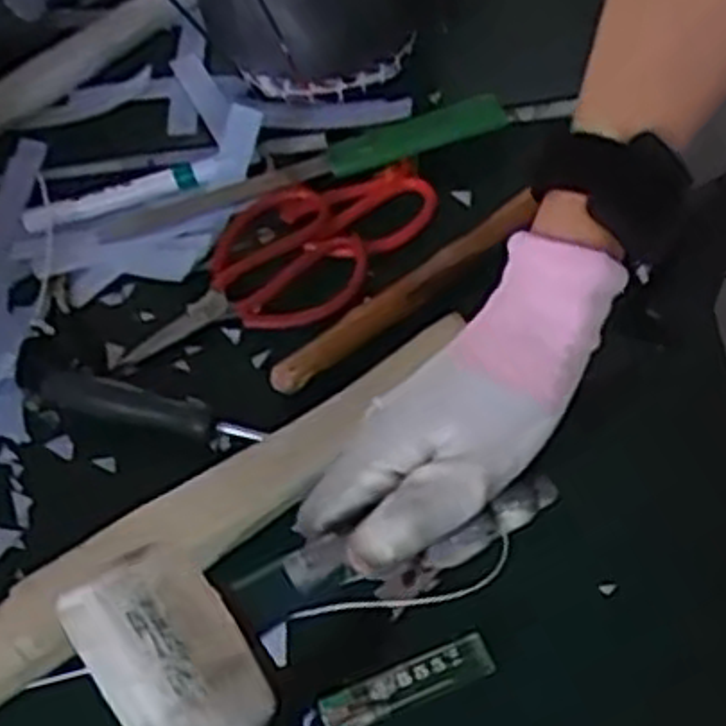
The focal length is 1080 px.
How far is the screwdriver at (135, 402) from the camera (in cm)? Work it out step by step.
Edge pixels: (22, 347), (260, 442)
Real size across the view ≈ 14.9 cm
Size in the image = √((260 - 22)² + (442 - 347)²) = 256 px
Depth = focal length × real size / size in the image = 1080 × 14.9 / 256 = 62.9 cm
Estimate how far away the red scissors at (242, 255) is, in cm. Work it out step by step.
Edge pixels: (110, 366), (435, 192)
Real size across the view ≈ 22.6 cm
Size in the image = √((435 - 110)² + (366 - 192)²) = 369 px
Depth = focal length × real size / size in the image = 1080 × 22.6 / 369 = 66.1 cm
